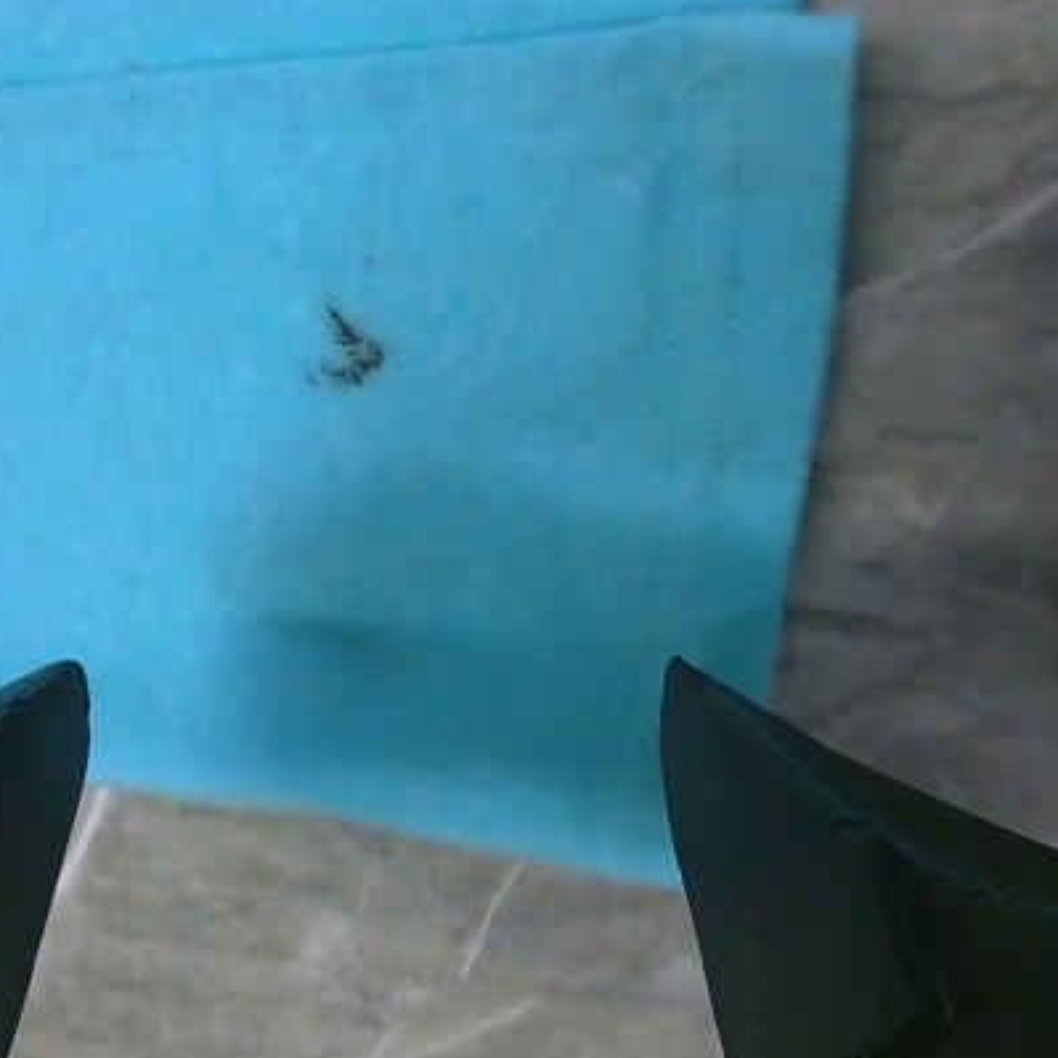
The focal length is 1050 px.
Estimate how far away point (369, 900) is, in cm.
19.5
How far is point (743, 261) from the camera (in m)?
0.140
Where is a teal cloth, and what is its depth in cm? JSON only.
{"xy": [359, 401], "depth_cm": 16.2}
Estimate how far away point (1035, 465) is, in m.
0.141
